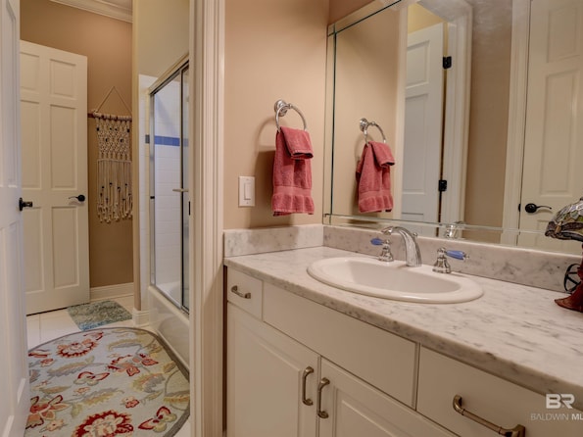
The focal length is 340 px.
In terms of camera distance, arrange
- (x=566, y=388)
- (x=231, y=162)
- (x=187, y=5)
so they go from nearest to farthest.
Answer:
1. (x=566, y=388)
2. (x=231, y=162)
3. (x=187, y=5)

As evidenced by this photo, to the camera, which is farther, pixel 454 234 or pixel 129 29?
pixel 129 29

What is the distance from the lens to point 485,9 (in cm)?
106

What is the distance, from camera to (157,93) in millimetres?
2413

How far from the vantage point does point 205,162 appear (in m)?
1.20

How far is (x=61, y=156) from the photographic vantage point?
2.82 metres

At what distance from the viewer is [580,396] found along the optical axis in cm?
44

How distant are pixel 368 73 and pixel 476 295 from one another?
106 centimetres

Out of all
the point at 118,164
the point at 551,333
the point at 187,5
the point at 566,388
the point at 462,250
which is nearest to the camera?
the point at 566,388

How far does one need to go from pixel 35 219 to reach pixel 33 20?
1579 millimetres

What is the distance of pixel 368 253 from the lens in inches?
53.4

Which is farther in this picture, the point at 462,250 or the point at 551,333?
the point at 462,250

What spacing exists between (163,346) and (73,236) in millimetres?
1403

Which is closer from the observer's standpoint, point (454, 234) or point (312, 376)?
point (312, 376)

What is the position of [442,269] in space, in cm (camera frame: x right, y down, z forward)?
(47, 16, 106)

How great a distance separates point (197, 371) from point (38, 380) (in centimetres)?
115

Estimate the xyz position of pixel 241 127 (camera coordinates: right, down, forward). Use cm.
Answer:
(-19, -34, 128)

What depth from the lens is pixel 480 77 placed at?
1082 millimetres

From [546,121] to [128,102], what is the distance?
3.24 metres

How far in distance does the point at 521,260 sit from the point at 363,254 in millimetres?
561

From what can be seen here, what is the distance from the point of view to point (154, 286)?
8.05 ft

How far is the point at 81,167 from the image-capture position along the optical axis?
2910 mm

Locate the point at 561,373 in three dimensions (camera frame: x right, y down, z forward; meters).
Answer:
(0.38, 0.22, 0.47)
